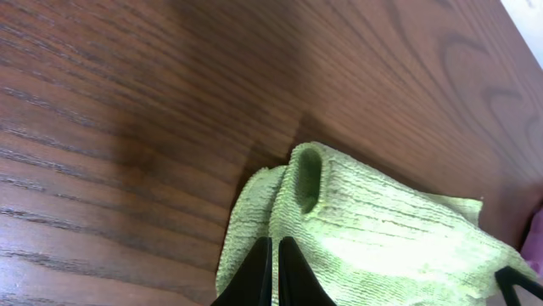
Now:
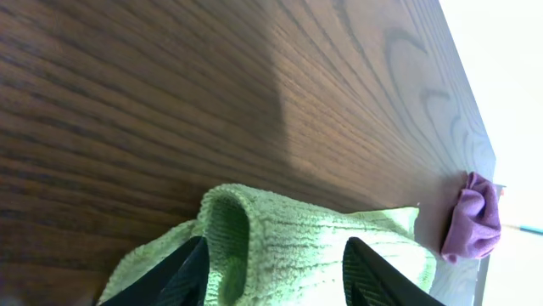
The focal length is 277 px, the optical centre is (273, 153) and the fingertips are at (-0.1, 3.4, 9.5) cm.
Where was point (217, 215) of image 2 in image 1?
[302, 164]
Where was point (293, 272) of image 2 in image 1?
[351, 200]
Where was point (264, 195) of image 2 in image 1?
[333, 150]
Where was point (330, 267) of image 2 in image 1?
[379, 209]
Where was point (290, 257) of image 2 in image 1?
[348, 189]
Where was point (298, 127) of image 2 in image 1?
[359, 112]
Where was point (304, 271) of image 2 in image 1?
[359, 203]
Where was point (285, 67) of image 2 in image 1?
[350, 67]
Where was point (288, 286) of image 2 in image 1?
[347, 207]
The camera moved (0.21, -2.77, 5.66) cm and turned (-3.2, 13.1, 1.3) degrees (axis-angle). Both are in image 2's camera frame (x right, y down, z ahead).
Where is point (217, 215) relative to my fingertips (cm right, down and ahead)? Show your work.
Match in image 1: (302, 164)
Lens distortion: small
With the camera's turn undone = (302, 164) rotated by (3.2, -13.1, -1.3) degrees = (238, 149)
Shift in y = 149 - 215 = -66 px
Pixels from centre = 149 - 153 = -4 px
Depth = (focal length * move down - pixels from centre * move ahead) / shift = (277 * (-2.77) - (-4) * 5.66) / (-66) = (-767.29 - (-22.64)) / (-66) = -744.65 / (-66) = 11.3 cm
Right of the camera = (x - centre x) * depth / focal length = (217 - 273) * 11.3 / 277 = -2.3 cm
Down from the camera = (y - centre y) * depth / focal length = (215 - 153) * 11.3 / 277 = 2.5 cm
Offset = (right, down, depth) - fingertips = (-2.3, 2.5, 11.3) - (-0.1, 3.4, 9.5) = (-2.2, -0.9, 1.8) cm
Between the fingers? no
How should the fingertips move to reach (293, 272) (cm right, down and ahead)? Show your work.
Match in image 1: (351, 200)
Lens distortion: small
With the camera's turn undone = (351, 200) rotated by (3.2, -13.1, -1.3) degrees = (286, 182)
Shift in y = 182 - 272 = -90 px
Pixels from centre = 182 - 153 = 29 px
Depth = (focal length * move down - pixels from centre * move ahead) / shift = (277 * (-2.77) - 29 * 5.66) / (-90) = (-767.29 - 164.14) / (-90) = -931.43 / (-90) = 10.3 cm
Right of the camera = (x - centre x) * depth / focal length = (293 - 273) * 10.3 / 277 = 0.7 cm
Down from the camera = (y - centre y) * depth / focal length = (272 - 153) * 10.3 / 277 = 4.4 cm
Offset = (right, down, depth) - fingertips = (0.7, 4.4, 10.3) - (-0.1, 3.4, 9.5) = (0.8, 1.0, 0.8) cm
Between the fingers? maybe
